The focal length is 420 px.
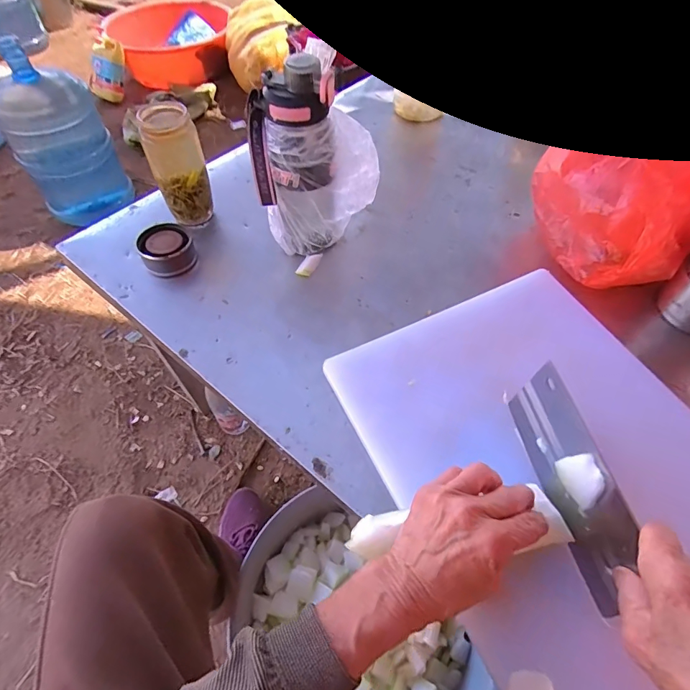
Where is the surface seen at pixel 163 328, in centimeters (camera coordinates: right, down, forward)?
(-21.9, -2.0, 51.1)

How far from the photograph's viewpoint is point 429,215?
0.636 meters

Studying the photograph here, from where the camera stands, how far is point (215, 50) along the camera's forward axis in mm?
1995

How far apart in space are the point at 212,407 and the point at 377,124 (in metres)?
0.659

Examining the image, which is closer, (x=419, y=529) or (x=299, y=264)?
(x=419, y=529)

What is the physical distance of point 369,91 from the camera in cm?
88.9

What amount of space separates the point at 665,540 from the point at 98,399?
109.0 centimetres

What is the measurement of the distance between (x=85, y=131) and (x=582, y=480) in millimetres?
1529

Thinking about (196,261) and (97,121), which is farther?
(97,121)

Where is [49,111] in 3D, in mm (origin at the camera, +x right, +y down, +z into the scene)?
(-805, -637, 1156)

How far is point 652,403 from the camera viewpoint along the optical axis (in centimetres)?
44.0

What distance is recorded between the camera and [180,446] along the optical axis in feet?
3.137

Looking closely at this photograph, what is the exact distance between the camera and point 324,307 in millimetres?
534

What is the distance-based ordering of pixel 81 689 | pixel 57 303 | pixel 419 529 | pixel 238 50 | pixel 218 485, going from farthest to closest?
pixel 238 50 > pixel 57 303 > pixel 218 485 > pixel 81 689 > pixel 419 529

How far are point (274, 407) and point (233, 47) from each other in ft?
6.824

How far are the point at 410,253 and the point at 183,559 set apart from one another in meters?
0.467

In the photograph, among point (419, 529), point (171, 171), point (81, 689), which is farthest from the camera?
point (171, 171)

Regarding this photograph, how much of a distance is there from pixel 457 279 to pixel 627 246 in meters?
0.193

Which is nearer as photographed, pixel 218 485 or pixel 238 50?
pixel 218 485

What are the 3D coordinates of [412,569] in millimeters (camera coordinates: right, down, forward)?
(48, 160, 301)

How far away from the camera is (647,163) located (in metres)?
0.471

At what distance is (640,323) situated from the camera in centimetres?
55.0

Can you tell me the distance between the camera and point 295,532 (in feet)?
2.437
